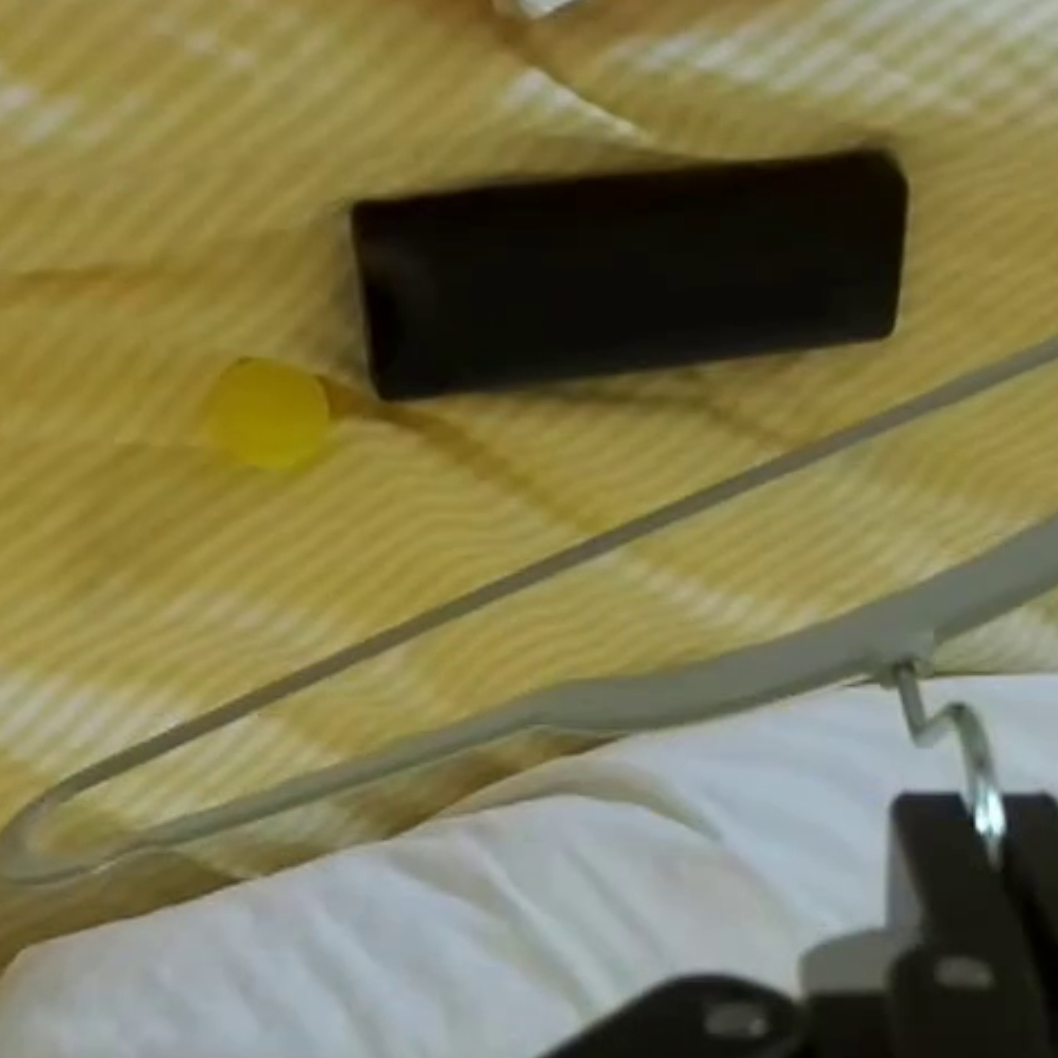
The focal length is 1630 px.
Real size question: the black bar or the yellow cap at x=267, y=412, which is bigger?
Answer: the black bar
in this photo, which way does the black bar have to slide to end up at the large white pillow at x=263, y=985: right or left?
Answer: left
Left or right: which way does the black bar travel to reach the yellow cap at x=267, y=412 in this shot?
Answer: left
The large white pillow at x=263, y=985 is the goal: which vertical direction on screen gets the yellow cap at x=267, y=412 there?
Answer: down
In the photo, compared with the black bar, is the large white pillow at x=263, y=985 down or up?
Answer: down
